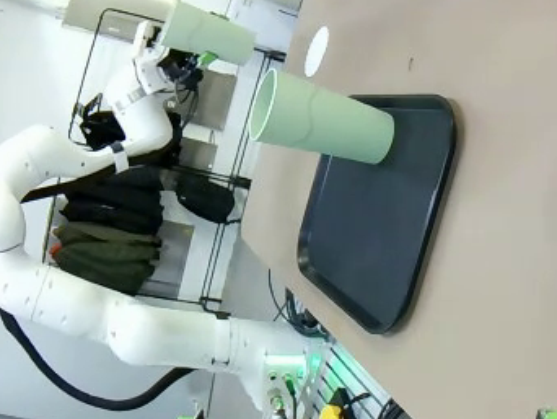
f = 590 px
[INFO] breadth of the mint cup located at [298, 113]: 7 cm
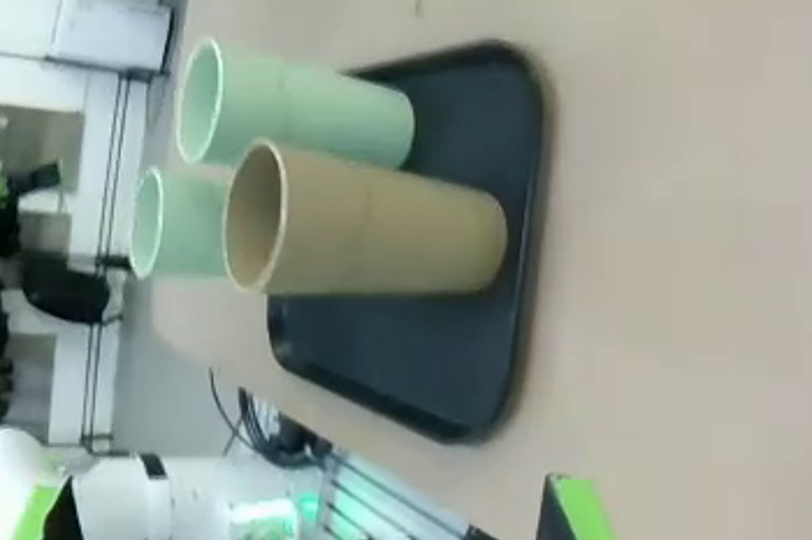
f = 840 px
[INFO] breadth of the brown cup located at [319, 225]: 7 cm
